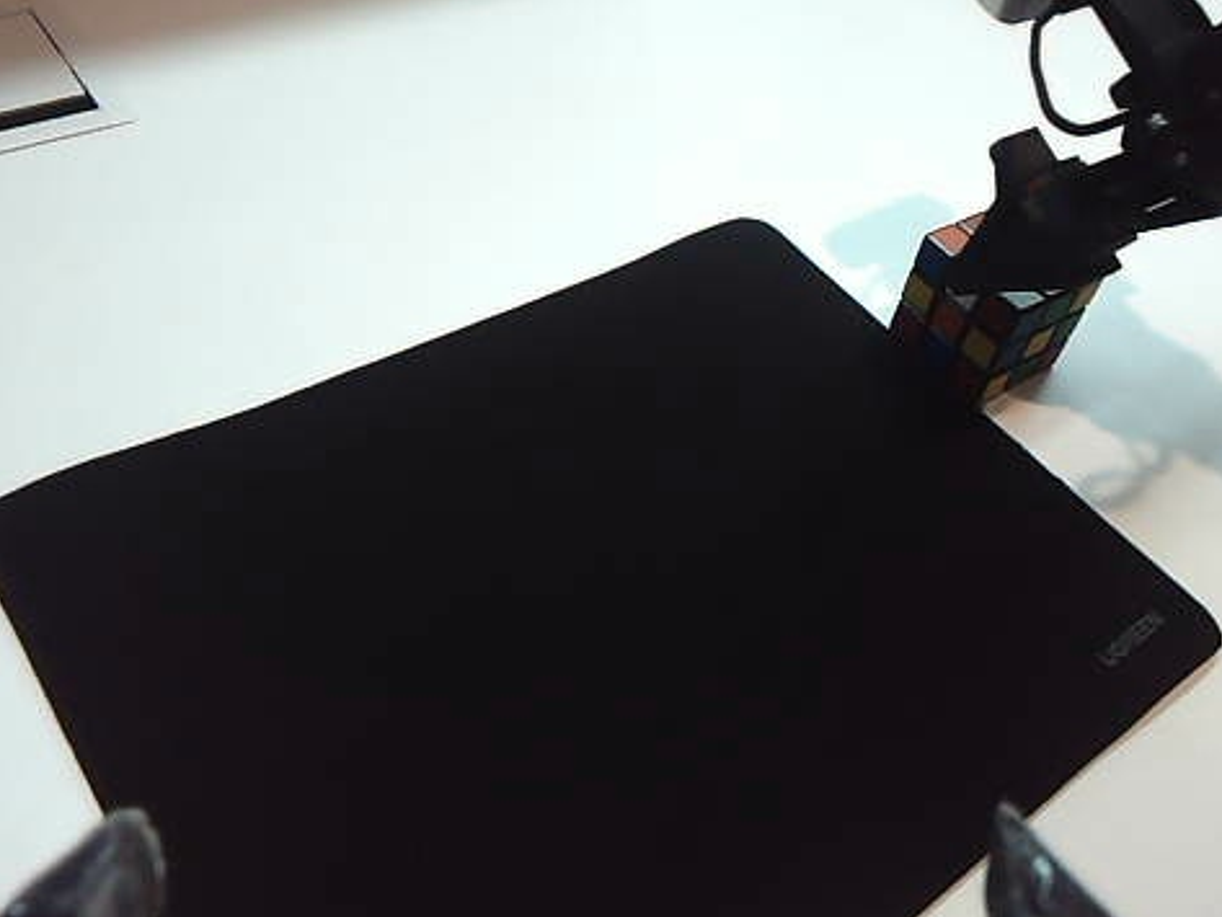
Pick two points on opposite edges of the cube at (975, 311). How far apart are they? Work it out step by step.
Actual size: about 7.9 cm
Edges: (910, 275), (1057, 356)
Size in the image = sqrt((1057 - 910)^2 + (356 - 275)^2) = 168 px
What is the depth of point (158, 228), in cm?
51.0
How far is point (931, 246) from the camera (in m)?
0.504
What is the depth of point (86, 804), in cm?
34.6
